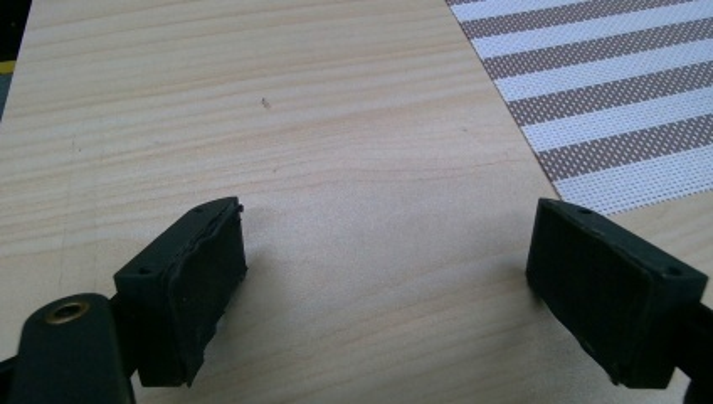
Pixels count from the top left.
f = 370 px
what is distance of pixel (333, 202) to the camera Approx. 113 millimeters
Camera distance of pixel (103, 184)? Approx. 116 millimeters
Report the point-to-point distance between pixel (103, 184) and pixel (236, 374). Approx. 75 millimeters
I'd like the distance from the camera to pixel (426, 367). Approx. 91 millimeters
camera to pixel (236, 374) distance pls Approx. 91 millimeters
Give me the direct distance from pixel (394, 46) to pixel (426, 367). Approx. 118 millimeters
